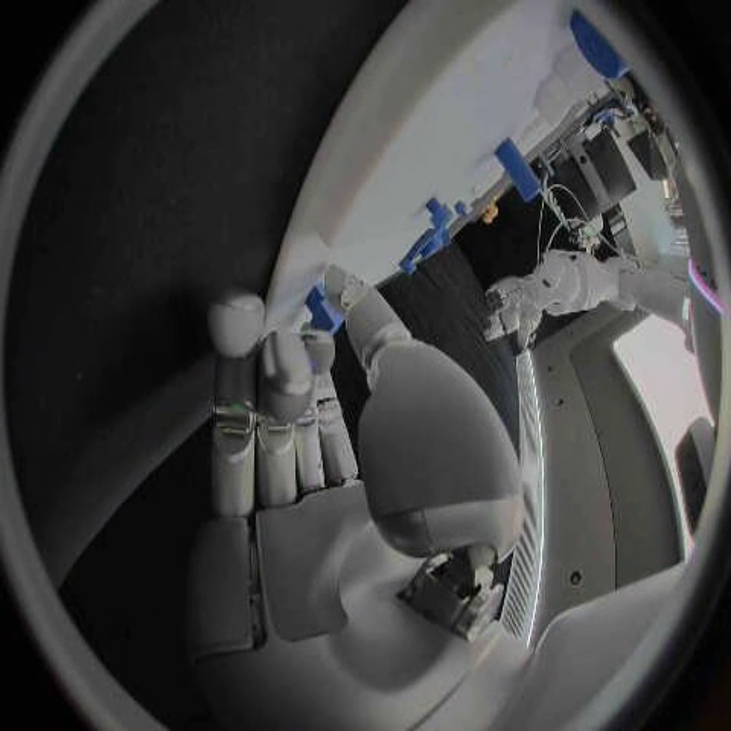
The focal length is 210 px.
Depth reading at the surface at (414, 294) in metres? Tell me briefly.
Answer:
It's about 1.22 meters away.
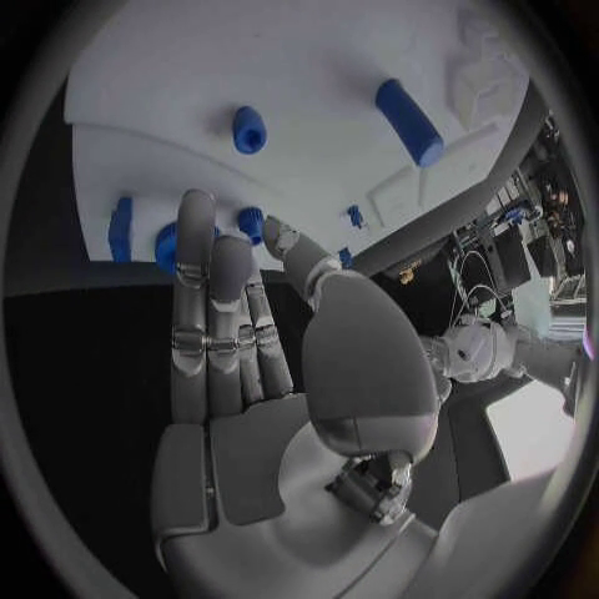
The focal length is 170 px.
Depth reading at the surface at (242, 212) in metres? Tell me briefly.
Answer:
It's about 0.12 meters away.
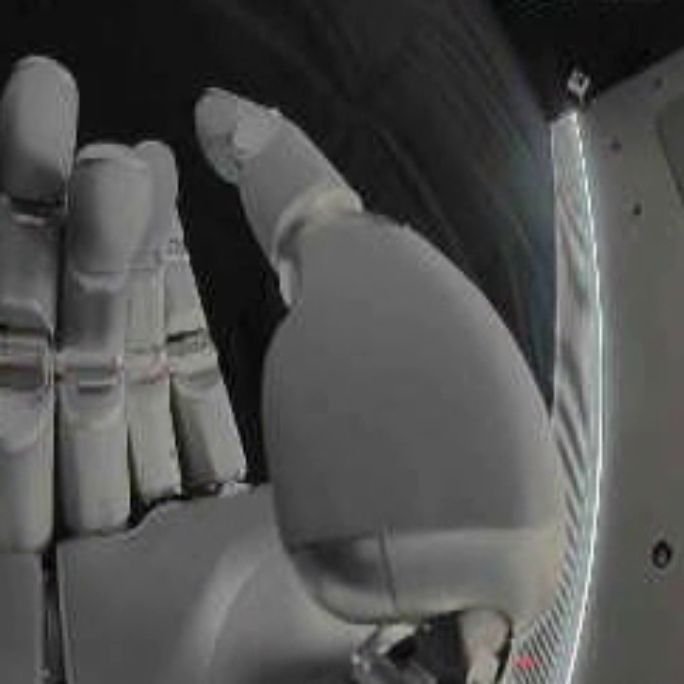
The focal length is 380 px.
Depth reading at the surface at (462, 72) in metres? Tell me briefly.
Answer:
It's about 1.47 meters away.
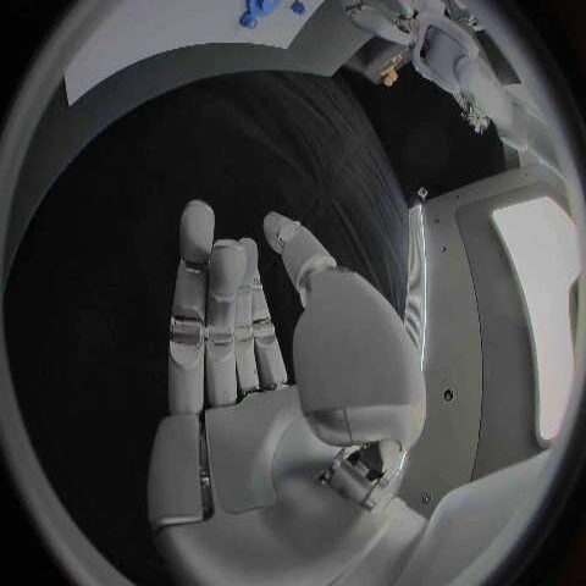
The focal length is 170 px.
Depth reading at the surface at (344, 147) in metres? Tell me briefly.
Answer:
It's about 1.12 meters away.
